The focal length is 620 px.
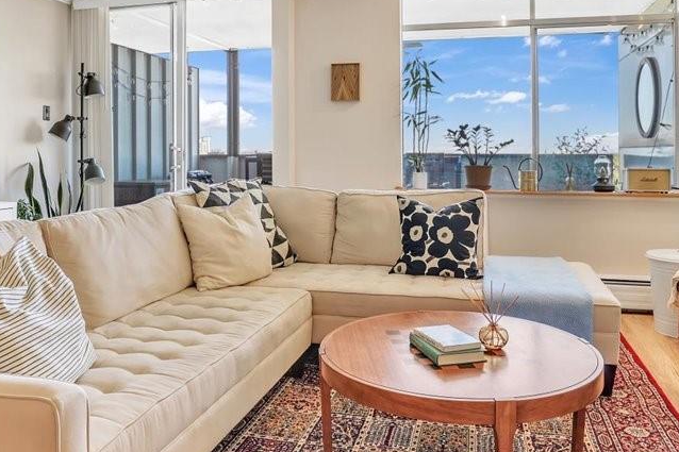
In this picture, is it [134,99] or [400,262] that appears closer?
[400,262]

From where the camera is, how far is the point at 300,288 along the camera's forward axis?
3111mm

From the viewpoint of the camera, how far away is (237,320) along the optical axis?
2.52m

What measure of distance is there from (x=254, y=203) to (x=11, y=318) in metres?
2.03

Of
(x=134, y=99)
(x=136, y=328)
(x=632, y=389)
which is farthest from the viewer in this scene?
(x=134, y=99)

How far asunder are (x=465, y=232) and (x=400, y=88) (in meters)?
2.00

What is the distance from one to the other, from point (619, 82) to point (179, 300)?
3769 millimetres

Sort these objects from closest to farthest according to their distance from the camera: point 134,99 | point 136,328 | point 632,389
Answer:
point 136,328 < point 632,389 < point 134,99

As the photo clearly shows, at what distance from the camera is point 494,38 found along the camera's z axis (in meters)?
4.96

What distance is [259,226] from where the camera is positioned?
335 centimetres

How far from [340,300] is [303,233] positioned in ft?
2.38

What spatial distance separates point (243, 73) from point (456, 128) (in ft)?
8.96

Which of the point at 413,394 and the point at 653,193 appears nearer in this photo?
the point at 413,394

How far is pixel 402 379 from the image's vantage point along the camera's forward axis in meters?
1.99

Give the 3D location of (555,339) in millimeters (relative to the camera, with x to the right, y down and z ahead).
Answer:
(786, 407, 2405)

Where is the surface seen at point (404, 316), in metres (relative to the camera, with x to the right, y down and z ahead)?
(0.27, 0.37, 2.68)

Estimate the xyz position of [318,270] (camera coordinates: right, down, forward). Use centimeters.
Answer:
(-12, 24, 347)

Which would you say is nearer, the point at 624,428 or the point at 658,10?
the point at 624,428

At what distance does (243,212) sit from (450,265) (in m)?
1.12

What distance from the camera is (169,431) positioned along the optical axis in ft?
5.78

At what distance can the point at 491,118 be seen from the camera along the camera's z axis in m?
5.02

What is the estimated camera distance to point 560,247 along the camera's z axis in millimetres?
4843

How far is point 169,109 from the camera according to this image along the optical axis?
542cm
